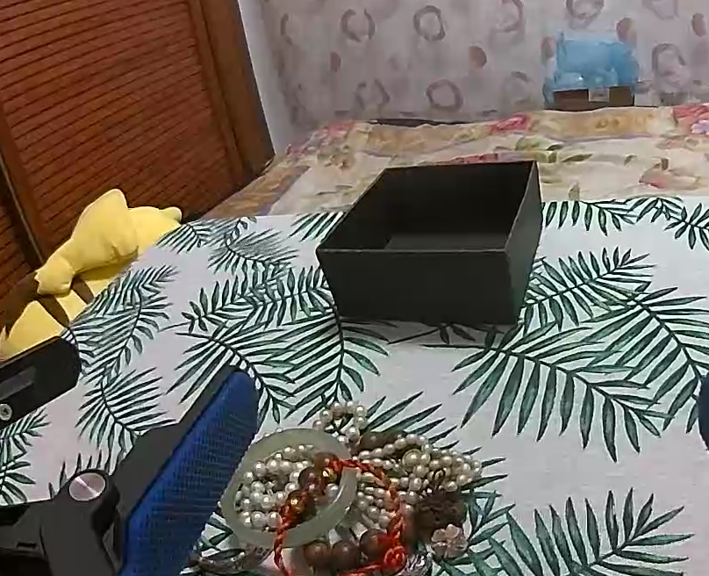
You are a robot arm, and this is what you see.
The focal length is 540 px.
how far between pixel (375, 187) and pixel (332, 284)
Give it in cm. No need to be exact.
My estimate is 10cm.
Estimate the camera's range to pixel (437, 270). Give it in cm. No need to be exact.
The camera is 33cm from pixel (437, 270).
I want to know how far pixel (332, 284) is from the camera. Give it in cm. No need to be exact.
Pixel (332, 284) sits about 37cm away.
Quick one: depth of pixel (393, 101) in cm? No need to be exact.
Maybe 228cm.
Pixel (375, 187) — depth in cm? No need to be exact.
Depth: 43cm.
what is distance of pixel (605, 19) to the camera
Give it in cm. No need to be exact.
175cm or so.
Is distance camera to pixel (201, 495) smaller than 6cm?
No
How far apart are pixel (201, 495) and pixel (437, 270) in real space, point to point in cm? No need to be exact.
My estimate is 25cm.
